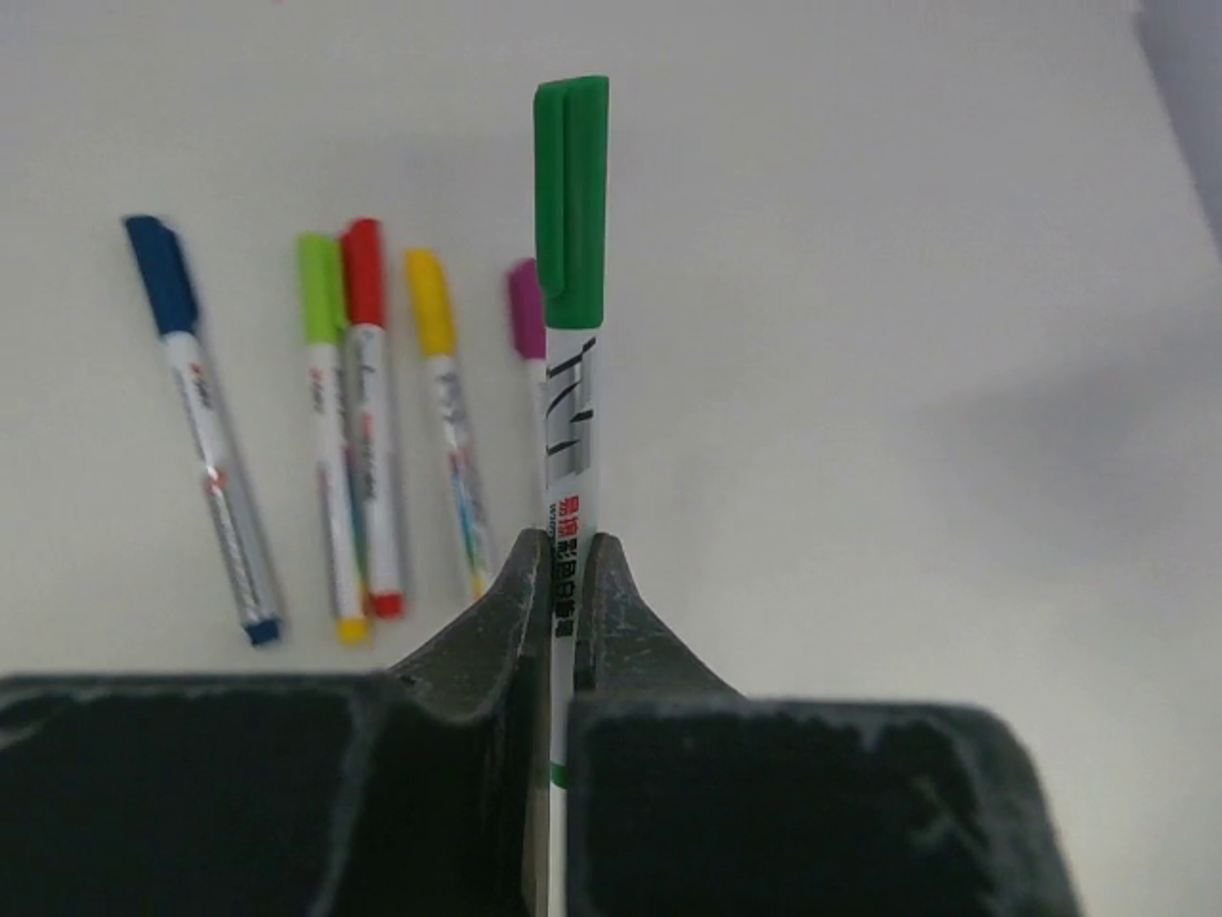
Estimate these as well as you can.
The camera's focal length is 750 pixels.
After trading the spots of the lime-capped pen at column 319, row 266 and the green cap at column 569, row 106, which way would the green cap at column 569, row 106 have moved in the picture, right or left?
left
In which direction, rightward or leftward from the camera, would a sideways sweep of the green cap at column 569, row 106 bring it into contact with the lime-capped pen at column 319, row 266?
leftward
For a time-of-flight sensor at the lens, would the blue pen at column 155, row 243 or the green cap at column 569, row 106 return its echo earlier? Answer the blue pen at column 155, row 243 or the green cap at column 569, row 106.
the green cap
